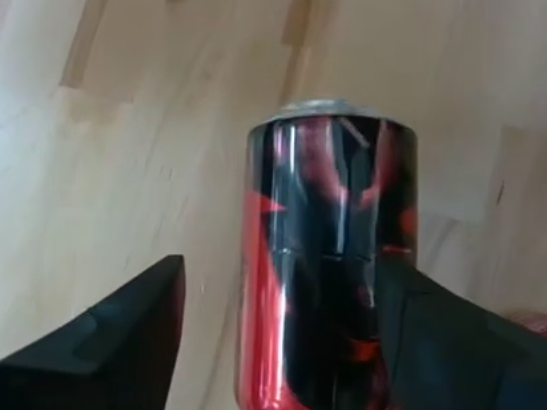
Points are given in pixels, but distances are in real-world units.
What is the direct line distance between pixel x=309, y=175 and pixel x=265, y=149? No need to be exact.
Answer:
Estimated: 2cm.
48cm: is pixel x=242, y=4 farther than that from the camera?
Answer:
no
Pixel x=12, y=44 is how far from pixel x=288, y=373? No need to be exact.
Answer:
I'd say 22cm.
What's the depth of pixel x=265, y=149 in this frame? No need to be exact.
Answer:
About 14cm from the camera.
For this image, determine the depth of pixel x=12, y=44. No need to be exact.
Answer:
The depth is 22cm.
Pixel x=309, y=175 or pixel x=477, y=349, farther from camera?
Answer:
That's pixel x=309, y=175.
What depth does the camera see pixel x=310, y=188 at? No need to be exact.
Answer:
Pixel x=310, y=188 sits about 13cm away.
